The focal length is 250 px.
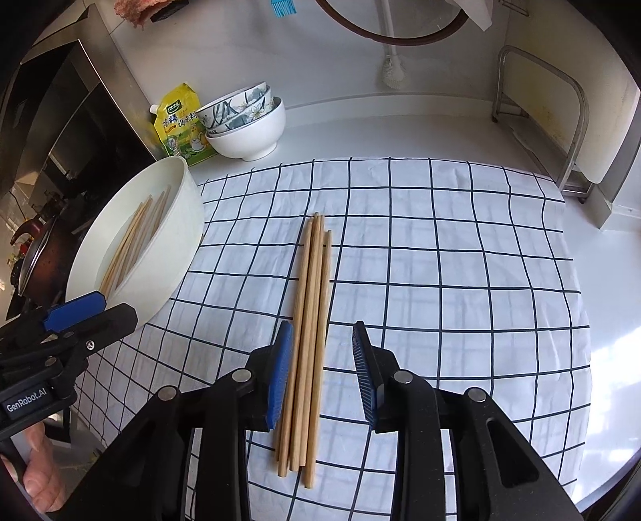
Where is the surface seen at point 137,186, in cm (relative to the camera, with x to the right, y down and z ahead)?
(-33.9, -15.9, 33.8)

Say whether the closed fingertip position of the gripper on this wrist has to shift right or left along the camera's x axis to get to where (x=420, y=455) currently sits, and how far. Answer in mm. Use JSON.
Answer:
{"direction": "right", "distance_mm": 23}

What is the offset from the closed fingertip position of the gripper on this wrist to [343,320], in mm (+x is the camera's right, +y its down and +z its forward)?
(16, 3, 75)

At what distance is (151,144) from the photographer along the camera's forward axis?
36.4cm

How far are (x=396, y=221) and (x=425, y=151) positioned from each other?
0.483ft

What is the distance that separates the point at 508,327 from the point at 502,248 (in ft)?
0.27

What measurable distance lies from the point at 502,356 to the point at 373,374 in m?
0.15

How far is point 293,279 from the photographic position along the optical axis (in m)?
0.24

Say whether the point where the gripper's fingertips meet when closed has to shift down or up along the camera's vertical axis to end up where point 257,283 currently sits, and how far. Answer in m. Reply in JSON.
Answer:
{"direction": "up", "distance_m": 0.027}

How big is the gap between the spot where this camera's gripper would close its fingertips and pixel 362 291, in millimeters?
93

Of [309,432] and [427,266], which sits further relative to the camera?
[427,266]

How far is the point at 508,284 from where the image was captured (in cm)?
17.8

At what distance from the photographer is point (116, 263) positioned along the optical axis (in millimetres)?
294

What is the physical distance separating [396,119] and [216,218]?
0.34 m

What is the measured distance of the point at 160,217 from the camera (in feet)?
1.03

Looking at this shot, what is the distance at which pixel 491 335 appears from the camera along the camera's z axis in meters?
0.16

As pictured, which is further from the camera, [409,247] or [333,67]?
[333,67]

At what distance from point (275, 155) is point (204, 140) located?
17.7 centimetres

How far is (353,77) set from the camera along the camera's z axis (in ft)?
1.04

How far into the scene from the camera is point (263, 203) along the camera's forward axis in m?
0.30

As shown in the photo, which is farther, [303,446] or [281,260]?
[281,260]

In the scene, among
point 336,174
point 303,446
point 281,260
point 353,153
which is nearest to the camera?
point 303,446

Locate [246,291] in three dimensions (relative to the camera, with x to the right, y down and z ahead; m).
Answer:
(-0.076, 0.018, 0.239)

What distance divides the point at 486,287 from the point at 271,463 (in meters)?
0.24

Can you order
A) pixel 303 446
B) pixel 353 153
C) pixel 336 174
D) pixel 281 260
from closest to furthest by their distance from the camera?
1. pixel 303 446
2. pixel 281 260
3. pixel 336 174
4. pixel 353 153

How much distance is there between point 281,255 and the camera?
252 mm

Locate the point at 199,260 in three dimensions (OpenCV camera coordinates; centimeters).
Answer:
(-15.2, -1.6, 28.0)
